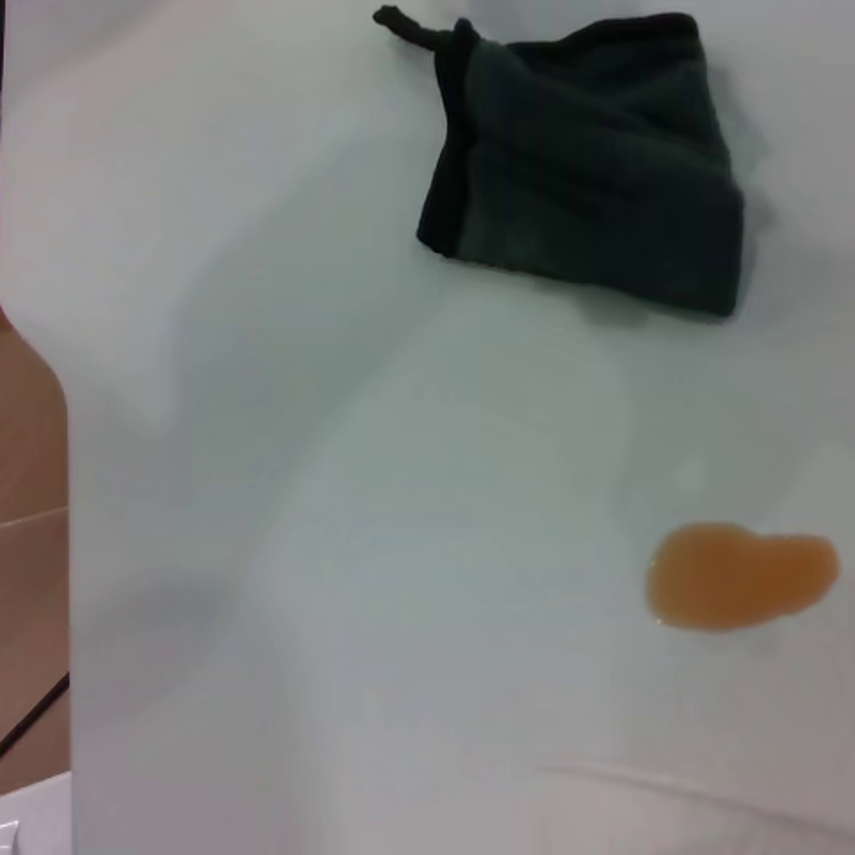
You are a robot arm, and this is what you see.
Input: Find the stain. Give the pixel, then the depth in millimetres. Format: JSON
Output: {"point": [743, 574], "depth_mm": 292}
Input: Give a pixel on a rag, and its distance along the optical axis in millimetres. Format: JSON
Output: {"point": [592, 161], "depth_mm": 335}
